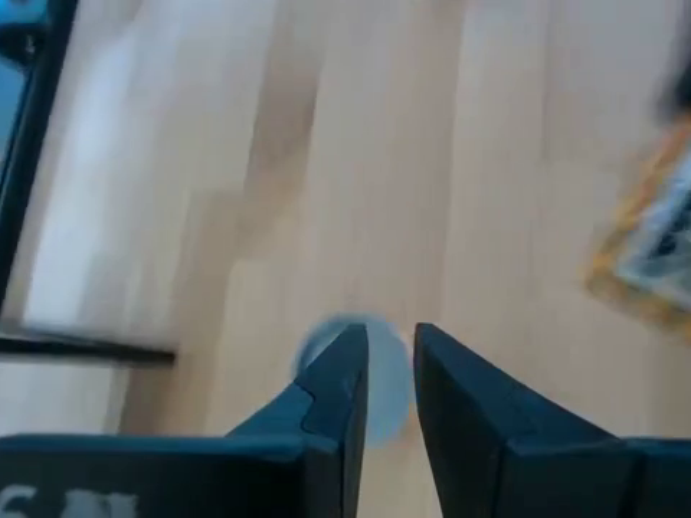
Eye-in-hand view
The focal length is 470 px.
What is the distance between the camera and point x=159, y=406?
Point x=159, y=406 has a depth from the camera of 30.3 centimetres.

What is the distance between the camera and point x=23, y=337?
Point x=23, y=337 has a depth from the camera of 21.9 centimetres.

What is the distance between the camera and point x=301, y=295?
Point x=301, y=295 has a depth from the camera of 27.6 centimetres.

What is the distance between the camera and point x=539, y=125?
Point x=539, y=125 has a depth from the camera of 23.8 centimetres.

